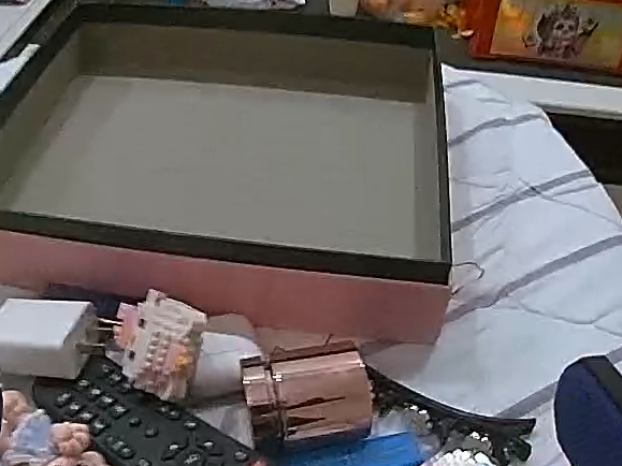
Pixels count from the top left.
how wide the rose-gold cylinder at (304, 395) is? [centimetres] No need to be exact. approximately 5 centimetres
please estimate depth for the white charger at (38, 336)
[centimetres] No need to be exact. approximately 29 centimetres
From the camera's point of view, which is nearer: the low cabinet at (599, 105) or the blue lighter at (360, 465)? the blue lighter
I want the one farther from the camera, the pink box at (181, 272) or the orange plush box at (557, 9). the orange plush box
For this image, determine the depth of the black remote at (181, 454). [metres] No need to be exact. approximately 0.26 metres
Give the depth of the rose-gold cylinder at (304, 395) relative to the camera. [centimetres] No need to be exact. approximately 26 centimetres
